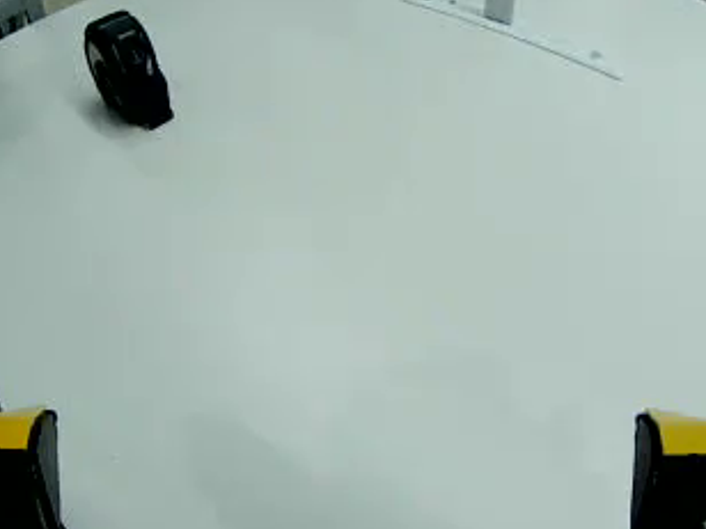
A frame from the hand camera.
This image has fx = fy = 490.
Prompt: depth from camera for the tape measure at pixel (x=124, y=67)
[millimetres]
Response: around 330 mm

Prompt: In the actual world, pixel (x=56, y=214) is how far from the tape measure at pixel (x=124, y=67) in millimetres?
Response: around 128 mm

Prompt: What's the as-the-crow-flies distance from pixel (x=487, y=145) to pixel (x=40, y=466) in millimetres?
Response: around 347 mm

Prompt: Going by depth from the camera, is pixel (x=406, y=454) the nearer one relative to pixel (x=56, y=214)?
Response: yes

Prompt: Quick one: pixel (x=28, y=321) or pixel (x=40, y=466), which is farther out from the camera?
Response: pixel (x=28, y=321)

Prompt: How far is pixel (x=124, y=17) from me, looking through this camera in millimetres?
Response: around 332 mm

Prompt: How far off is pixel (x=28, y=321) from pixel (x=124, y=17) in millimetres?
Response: around 256 mm

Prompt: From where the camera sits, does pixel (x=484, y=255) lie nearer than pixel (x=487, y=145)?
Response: yes

